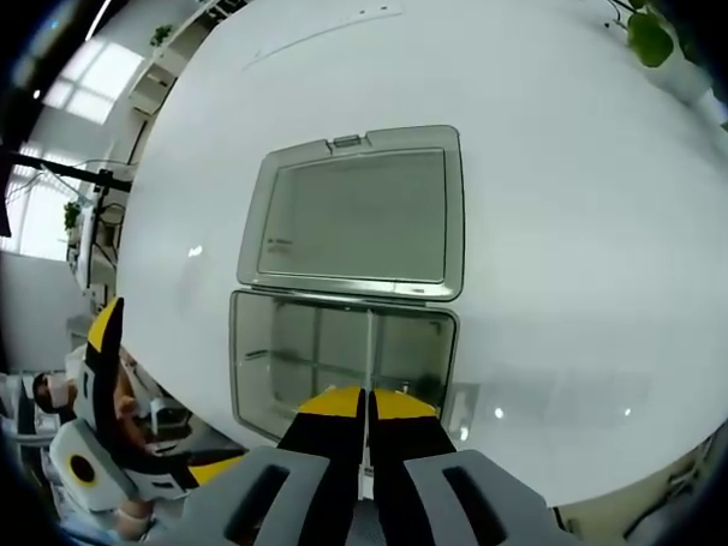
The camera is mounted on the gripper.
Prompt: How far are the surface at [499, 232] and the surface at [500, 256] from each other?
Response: 1.7 cm.

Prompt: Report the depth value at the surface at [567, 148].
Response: 13.6 cm.

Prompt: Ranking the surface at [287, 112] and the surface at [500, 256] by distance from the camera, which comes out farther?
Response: The surface at [287, 112].

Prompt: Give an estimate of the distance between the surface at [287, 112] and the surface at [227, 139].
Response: 10.6 cm.

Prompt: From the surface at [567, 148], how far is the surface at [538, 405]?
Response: 20.0 cm.

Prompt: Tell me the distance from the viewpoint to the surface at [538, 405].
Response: 13.3 cm.

